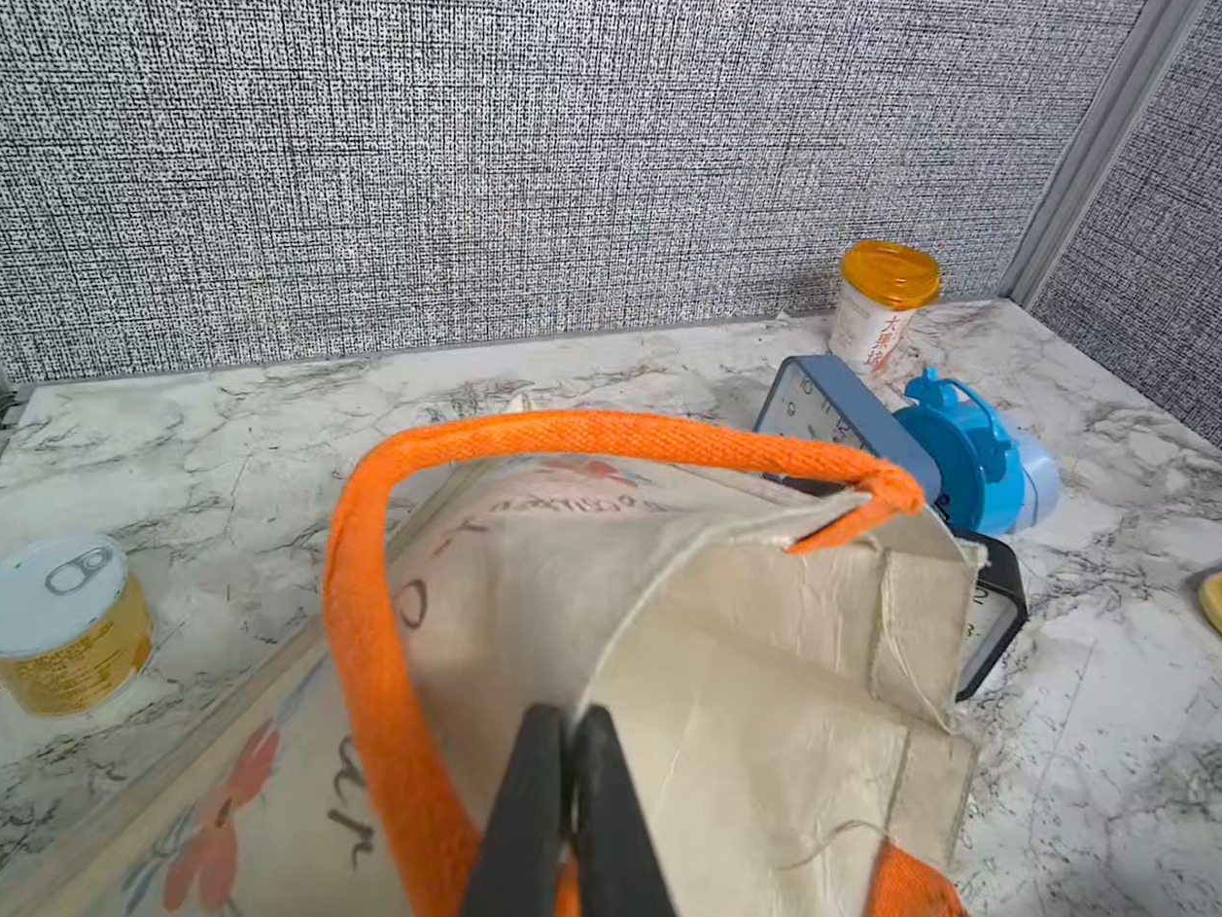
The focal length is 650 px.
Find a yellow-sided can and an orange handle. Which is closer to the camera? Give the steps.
Yellow-sided can: pixel (57, 620), depth ≈ 34.3 cm
Orange handle: pixel (433, 835), depth ≈ 8.9 cm
Depths: 8.9 < 34.3
Closer to the camera: orange handle
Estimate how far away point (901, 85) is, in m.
0.687
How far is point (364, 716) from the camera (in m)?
0.101
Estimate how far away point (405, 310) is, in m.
0.658
